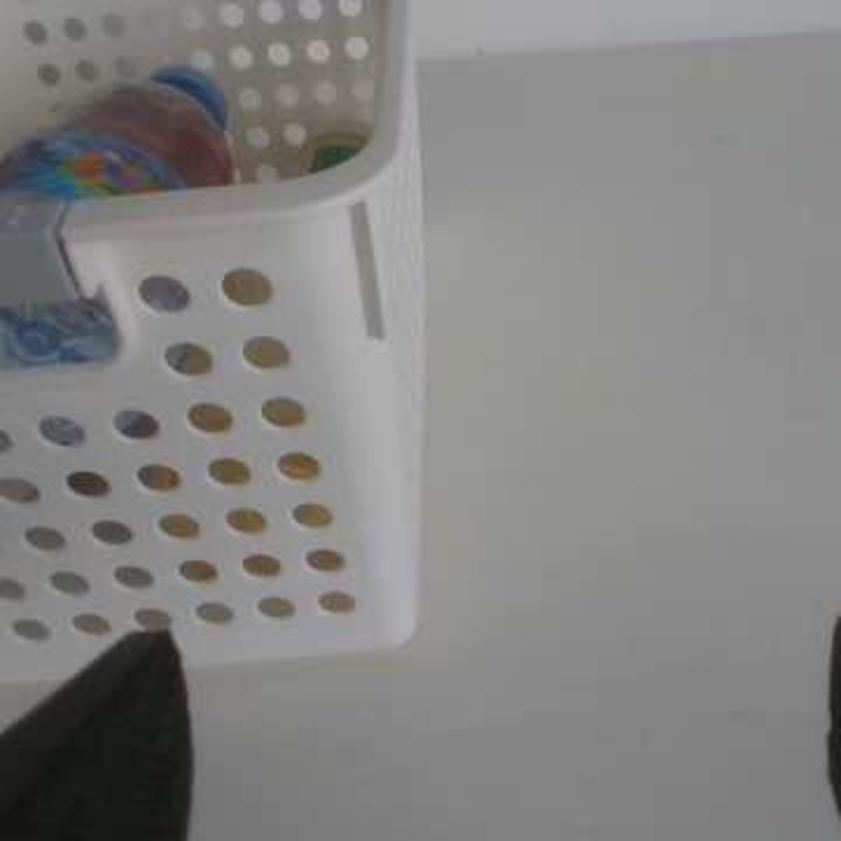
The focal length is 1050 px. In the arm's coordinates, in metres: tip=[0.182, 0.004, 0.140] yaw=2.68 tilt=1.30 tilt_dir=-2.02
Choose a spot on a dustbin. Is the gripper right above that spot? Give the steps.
Dustbin: pixel (276, 468)
Going straight down, the gripper lands: below the picture
Offset right in the picture ≈ -0.056 m
Offset up in the picture ≈ 0.111 m
Picture right, in the arm's axes = (cos(yaw), sin(yaw)) = (cos(2.68), sin(2.68)) = (-0.895, 0.445)
Picture up, in the arm's axes = (-sin(yaw), cos(yaw)) = (-0.445, -0.895)
Move = offset right * picture right + offset up * picture up = -0.056 * (-0.895, 0.445) + 0.111 * (-0.445, -0.895) = (0.001, -0.124) m
New position = tip + move = (0.182, 0.004) + (0.001, -0.124) = (0.183, -0.120) m
Length of the move = sqrt(0.001^2 + (-0.124)^2) = 0.124 m
Lined up (within 0.02 m)? 0.124 >= 0.02, so no
